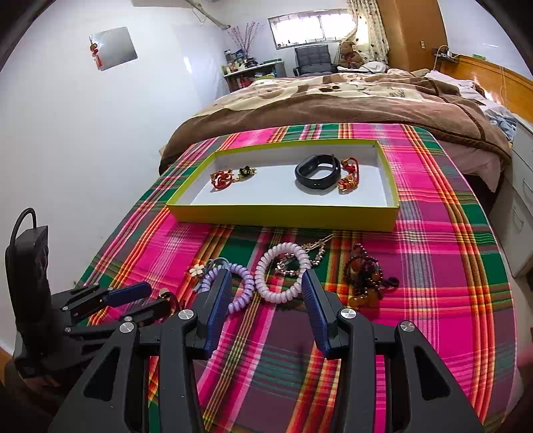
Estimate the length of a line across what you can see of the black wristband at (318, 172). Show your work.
Real span ≈ 5.9 cm
Edge pixels: (294, 172), (340, 172)
Span in the image = 340 - 294 = 46 px
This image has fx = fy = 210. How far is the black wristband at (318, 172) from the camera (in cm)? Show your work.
Depth = focal length * real span / span in the image = 210 * 5.9 / 46 = 26.9 cm
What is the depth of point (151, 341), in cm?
6.3
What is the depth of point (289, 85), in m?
1.124
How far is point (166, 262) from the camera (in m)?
0.229
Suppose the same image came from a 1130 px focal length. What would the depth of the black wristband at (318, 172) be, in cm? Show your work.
Depth = focal length * real span / span in the image = 1130 * 5.9 / 46 = 144.9 cm
